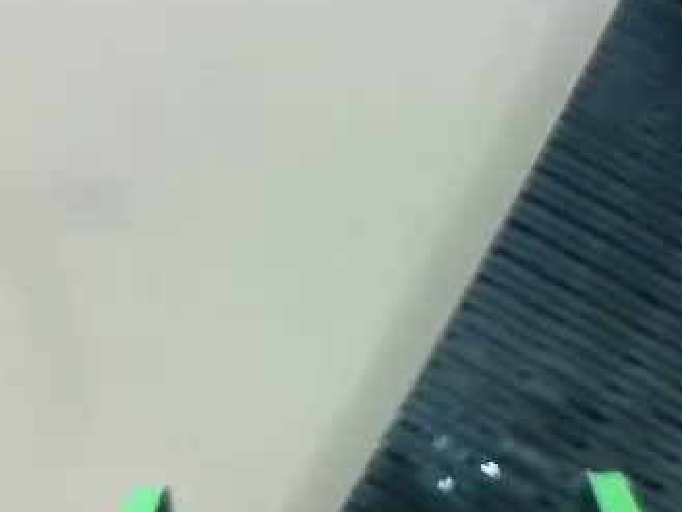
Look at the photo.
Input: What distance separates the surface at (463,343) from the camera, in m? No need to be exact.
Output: Looks like 0.34m.
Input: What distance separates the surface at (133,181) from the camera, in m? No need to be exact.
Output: Looks like 0.40m.
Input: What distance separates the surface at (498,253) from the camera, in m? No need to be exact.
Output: Looks like 0.35m.
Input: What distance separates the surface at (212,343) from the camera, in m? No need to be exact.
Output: Looks like 0.38m.
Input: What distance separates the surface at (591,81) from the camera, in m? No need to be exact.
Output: Looks like 0.36m.
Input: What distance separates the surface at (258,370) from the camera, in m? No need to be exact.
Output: Looks like 0.37m.
